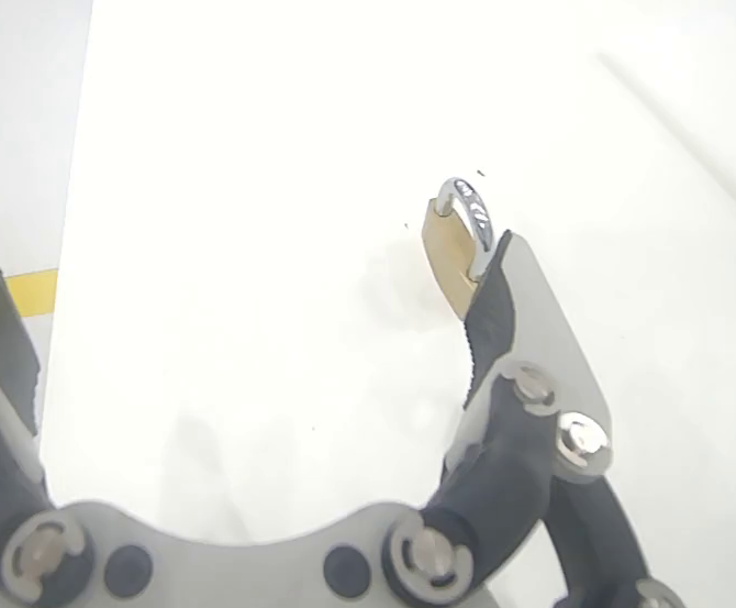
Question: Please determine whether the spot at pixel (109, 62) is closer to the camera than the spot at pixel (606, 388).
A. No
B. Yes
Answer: A

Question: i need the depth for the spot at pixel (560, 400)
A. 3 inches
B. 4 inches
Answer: B

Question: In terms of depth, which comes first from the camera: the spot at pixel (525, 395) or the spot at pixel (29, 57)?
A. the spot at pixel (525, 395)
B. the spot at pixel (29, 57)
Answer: A

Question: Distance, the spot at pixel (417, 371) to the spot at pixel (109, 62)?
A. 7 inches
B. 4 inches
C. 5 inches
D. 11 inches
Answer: D

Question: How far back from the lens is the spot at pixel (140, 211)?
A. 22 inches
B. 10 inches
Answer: B

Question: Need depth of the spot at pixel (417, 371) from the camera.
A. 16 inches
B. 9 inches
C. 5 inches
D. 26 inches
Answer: B

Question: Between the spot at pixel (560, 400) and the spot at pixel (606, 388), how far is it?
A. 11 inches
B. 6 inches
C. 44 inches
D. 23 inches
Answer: B

